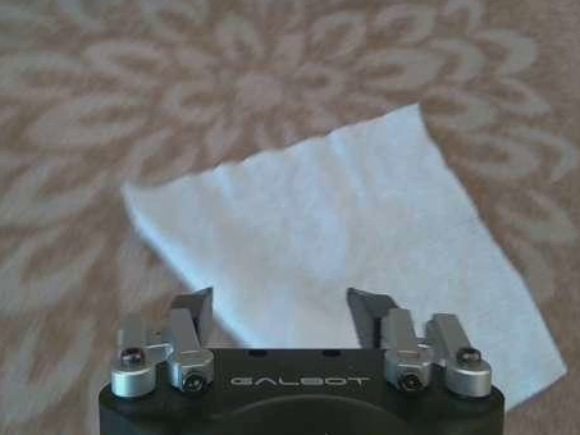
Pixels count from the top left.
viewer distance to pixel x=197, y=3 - 14in.
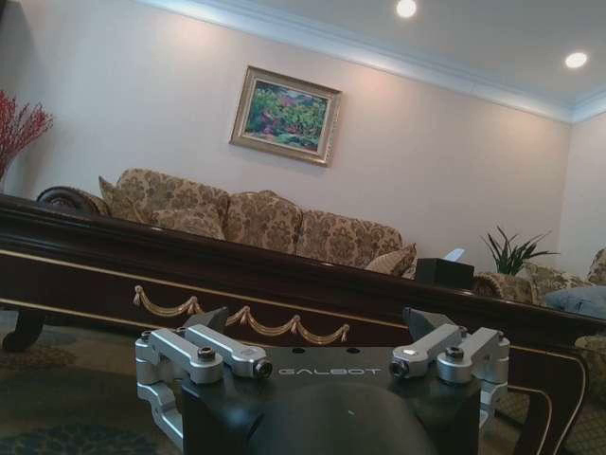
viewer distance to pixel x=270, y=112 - 114in.
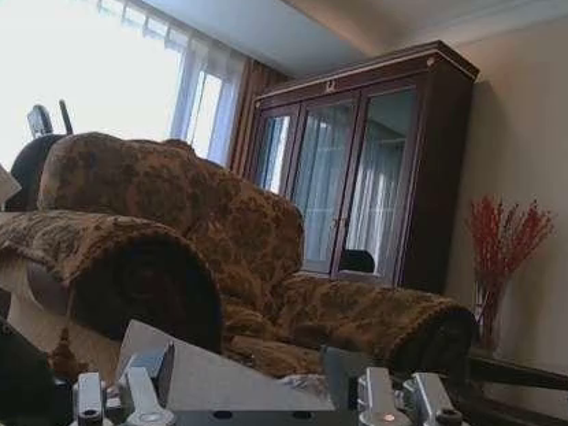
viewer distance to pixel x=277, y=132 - 151in.
